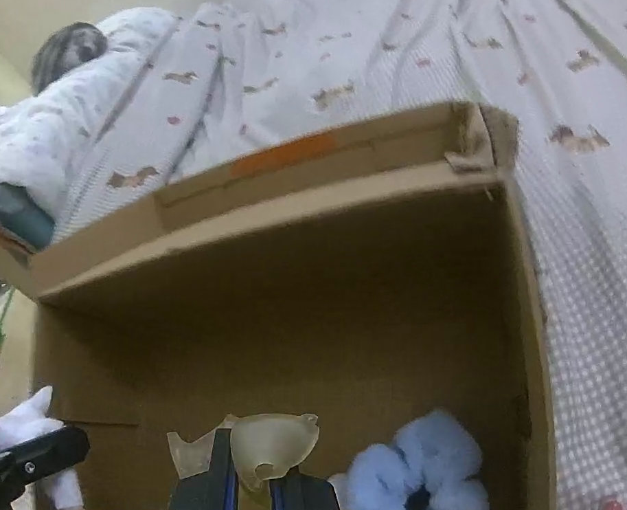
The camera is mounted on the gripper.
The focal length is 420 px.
does the spot at pixel 323,498 sit further than 4.6 cm away from the lens
Answer in JSON.
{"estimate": true}

I want to know how far the spot at pixel 196,313 is from the camera. Give it in cm. Answer in JSON.
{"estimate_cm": 29.9}

Quick one: depth of the spot at pixel 264,299, in cm? Answer in JSON.
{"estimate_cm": 28.0}

I'm trying to tell which is farther from the camera, the spot at pixel 483,155 or the spot at pixel 61,23. Answer in JSON.
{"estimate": "spot at pixel 61,23"}

I want to know how far the spot at pixel 527,20 is from the camera. Give it in cm. Answer in JSON.
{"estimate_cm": 54.8}

Where along the depth axis is the spot at pixel 544,202, counting from the camera, in cm? Answer in JSON.
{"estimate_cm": 30.8}

